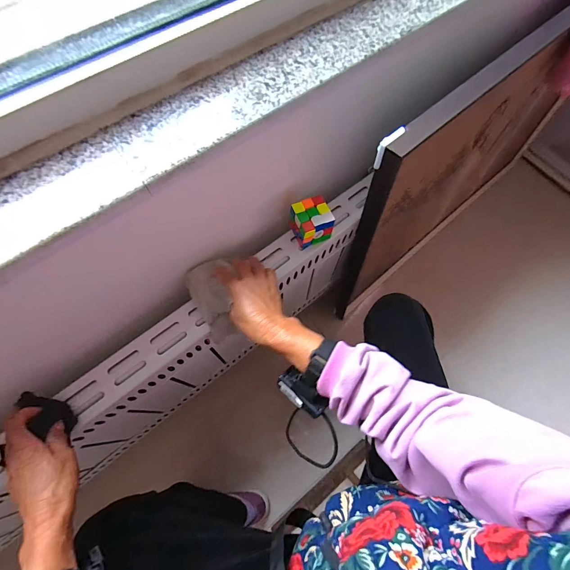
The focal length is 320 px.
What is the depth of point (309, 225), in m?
0.505
